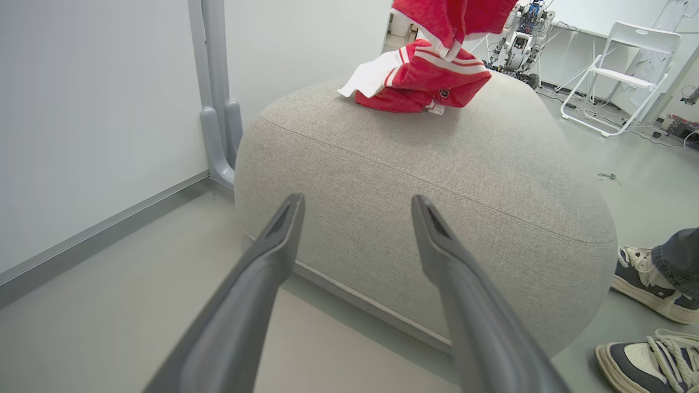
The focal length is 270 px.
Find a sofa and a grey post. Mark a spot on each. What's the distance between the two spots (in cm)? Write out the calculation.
Sofa: pixel (437, 174), depth ≈ 32.0 cm
Grey post: pixel (215, 98), depth ≈ 60.6 cm
Difference across the image ≈ 45.4 cm
Depth difference = 60.6 - 32.0 = 28.6 cm
Distance = sqrt(difference across the image^2 + depth difference^2) = sqrt(45.4^2 + 28.6^2) = 53.7 cm
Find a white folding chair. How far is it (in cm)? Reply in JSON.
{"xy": [619, 76], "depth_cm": 184.9}
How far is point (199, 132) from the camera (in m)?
0.599
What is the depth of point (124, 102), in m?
0.440
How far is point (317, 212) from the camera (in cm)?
36.5
